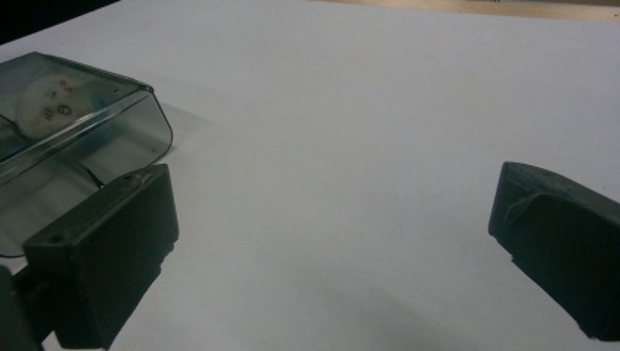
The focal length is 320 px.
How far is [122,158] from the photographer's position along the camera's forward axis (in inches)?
8.18

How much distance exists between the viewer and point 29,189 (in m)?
0.170

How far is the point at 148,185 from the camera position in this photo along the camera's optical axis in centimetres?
7.6

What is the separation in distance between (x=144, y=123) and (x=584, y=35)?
1.195ft

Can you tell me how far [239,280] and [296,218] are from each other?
0.143ft

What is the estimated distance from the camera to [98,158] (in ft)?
0.642

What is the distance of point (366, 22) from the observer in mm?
363

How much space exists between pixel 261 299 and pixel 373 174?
9.5cm

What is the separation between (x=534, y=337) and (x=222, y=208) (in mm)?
157

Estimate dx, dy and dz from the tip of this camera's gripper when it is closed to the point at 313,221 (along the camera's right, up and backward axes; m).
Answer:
(-0.007, -0.018, -0.059)

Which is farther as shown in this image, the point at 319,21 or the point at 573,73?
the point at 319,21

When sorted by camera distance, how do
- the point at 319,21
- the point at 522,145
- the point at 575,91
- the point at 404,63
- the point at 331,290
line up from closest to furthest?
1. the point at 331,290
2. the point at 522,145
3. the point at 575,91
4. the point at 404,63
5. the point at 319,21

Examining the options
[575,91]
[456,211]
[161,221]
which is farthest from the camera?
[575,91]

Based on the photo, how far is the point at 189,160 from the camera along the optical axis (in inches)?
8.82

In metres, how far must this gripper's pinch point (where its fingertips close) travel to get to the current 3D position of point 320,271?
0.054

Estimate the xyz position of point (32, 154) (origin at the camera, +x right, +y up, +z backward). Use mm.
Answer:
(-147, 11, -168)

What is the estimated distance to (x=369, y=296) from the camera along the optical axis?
13.8 cm

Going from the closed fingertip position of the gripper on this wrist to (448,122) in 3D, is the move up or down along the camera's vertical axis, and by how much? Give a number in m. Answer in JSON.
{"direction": "up", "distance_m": 0.043}

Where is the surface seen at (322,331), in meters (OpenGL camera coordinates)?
(0.005, -0.064, -0.130)

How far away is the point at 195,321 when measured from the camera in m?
0.140

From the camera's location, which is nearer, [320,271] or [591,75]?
[320,271]

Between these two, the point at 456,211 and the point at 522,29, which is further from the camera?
the point at 522,29

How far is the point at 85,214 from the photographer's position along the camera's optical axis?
0.210ft

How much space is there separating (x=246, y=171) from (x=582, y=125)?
213 mm

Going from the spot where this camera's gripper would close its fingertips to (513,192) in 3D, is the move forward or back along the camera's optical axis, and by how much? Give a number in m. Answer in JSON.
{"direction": "back", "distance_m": 0.040}

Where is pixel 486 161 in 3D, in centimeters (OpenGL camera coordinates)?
(10.3, 0.8, -18.5)
